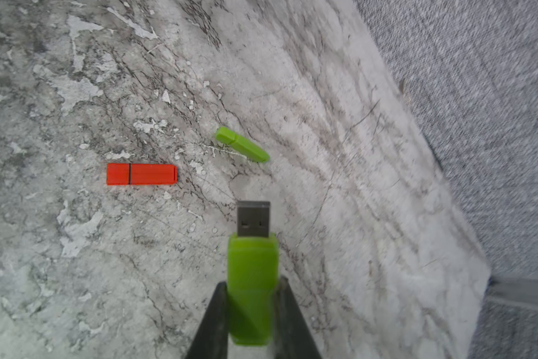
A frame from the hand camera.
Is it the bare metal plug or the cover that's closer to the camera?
the bare metal plug
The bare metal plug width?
1.2 centimetres
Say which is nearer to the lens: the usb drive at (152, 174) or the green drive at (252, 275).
the green drive
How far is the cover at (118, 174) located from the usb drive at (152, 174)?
2.6 centimetres
